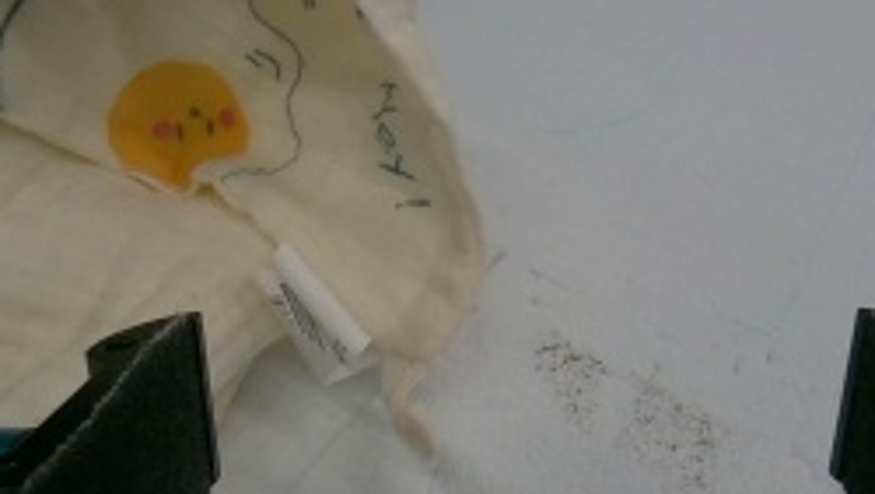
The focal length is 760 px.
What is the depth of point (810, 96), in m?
0.277
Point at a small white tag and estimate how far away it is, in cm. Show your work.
Pixel: (323, 313)
Edge pixels: (274, 270), (355, 371)
Span in pixels = sqrt((355 - 274)**2 + (371 - 270)**2) = 129 px
Real span ~ 3.1 cm
Distance = focal length * real span / span in pixels = 760 * 3.1 / 129 = 18.3 cm
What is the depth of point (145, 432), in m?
0.080
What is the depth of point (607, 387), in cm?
18.6
